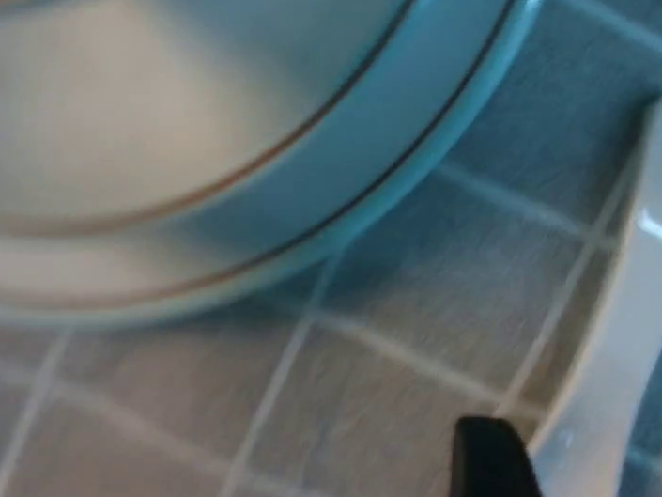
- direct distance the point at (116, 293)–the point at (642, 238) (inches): 4.1
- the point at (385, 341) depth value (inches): 7.4
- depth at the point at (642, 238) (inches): 6.6
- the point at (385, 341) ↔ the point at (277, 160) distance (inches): 1.9
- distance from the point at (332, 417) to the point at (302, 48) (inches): 3.2
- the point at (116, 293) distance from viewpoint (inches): 6.7
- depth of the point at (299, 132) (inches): 6.4
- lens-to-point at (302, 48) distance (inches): 6.3
